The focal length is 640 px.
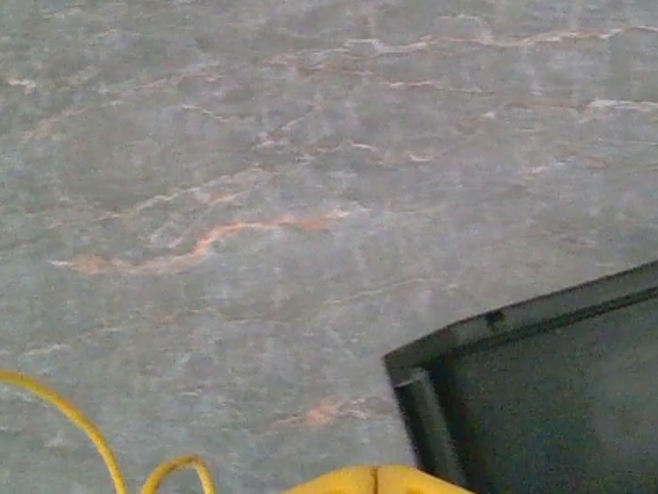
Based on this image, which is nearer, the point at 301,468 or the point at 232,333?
the point at 301,468

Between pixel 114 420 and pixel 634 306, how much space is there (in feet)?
0.923

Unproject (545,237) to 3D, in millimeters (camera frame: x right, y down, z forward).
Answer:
(107, -5, 309)

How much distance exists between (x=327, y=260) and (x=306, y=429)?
0.289ft

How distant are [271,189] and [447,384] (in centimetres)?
14.2

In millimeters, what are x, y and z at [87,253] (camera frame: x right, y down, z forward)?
(-140, 4, 386)

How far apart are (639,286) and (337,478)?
0.175 meters

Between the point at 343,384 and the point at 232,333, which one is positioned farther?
the point at 232,333

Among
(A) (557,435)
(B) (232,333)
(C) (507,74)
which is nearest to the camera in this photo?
(A) (557,435)

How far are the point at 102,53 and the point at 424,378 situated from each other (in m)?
0.283

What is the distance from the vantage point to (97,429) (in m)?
0.366

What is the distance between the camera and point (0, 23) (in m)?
0.432

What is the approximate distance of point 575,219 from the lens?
0.306m

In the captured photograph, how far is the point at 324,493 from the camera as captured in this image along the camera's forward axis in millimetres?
81

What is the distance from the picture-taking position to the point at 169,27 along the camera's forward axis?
39.3 centimetres

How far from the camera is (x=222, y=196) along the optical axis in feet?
1.198

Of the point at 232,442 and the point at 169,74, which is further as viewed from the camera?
the point at 169,74

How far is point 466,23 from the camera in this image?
1.108 ft

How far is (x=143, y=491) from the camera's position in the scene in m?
0.348

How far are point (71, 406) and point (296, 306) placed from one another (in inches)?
5.63

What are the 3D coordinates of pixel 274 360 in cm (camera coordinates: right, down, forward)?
(-2.8, 6.0, 34.1)

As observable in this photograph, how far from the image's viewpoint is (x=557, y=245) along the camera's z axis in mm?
307

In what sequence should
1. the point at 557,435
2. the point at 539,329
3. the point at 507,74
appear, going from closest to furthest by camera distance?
the point at 539,329, the point at 557,435, the point at 507,74
